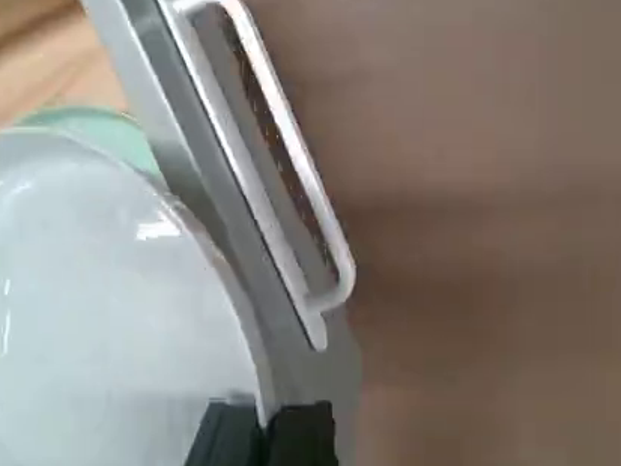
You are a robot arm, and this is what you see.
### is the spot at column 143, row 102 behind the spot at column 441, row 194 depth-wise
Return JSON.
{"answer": false}

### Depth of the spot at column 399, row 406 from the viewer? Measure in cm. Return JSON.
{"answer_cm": 58.9}

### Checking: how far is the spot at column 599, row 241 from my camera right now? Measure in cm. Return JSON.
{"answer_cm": 52.0}

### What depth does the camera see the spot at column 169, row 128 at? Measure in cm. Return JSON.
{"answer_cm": 23.8}

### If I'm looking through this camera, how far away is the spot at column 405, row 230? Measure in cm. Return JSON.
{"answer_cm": 54.3}

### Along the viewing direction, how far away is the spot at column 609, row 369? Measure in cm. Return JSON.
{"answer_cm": 54.7}

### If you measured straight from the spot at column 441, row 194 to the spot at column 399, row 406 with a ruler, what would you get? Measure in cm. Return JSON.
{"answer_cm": 22.2}

